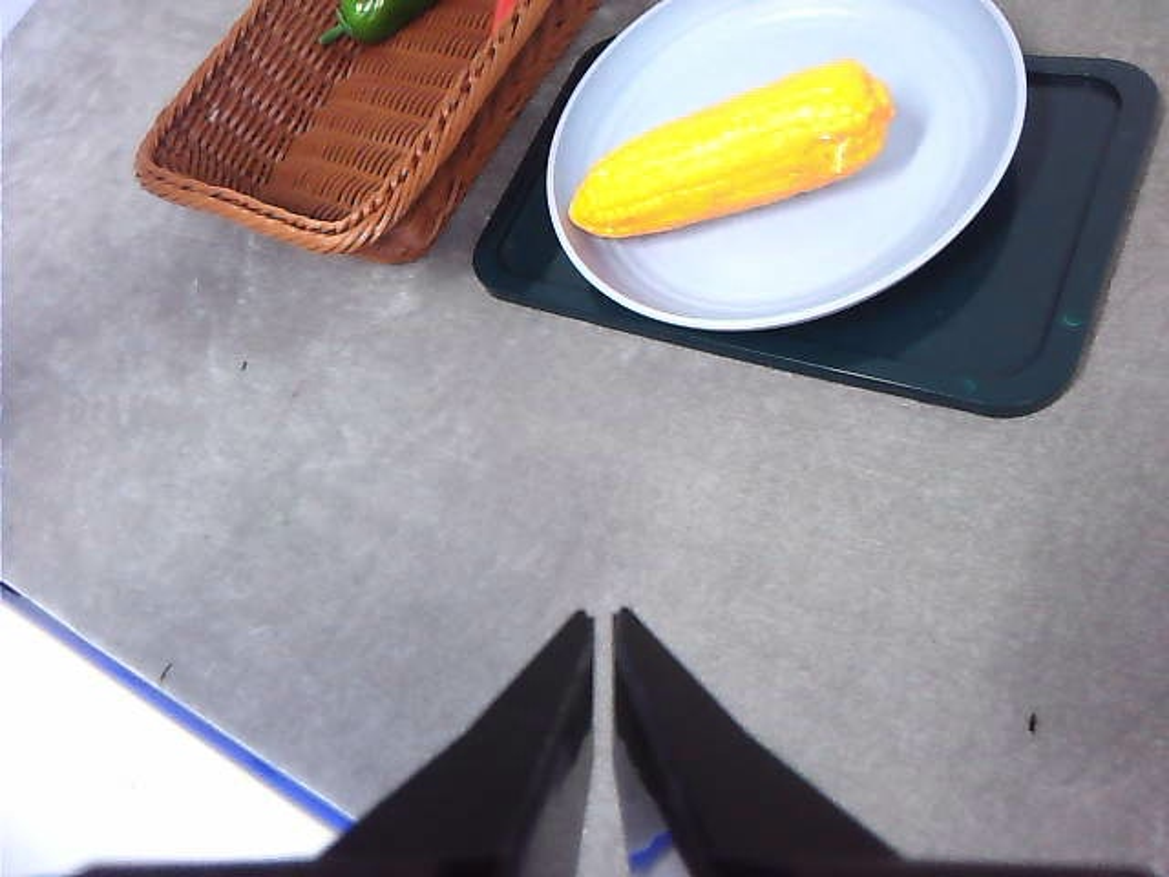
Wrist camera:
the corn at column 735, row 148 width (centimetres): 4
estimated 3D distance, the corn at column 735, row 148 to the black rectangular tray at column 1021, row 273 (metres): 0.12
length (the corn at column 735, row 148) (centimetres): 14
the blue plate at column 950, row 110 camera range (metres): 0.34
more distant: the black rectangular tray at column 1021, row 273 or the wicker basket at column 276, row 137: wicker basket
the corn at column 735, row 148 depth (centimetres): 33
